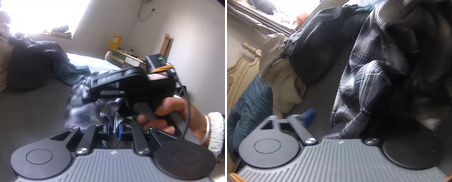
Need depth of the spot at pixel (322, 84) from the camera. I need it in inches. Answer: 12.7
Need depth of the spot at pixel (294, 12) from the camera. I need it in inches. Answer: 54.2
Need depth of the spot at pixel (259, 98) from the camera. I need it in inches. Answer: 23.9
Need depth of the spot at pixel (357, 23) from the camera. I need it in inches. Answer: 11.2
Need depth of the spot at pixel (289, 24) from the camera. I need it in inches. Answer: 57.0
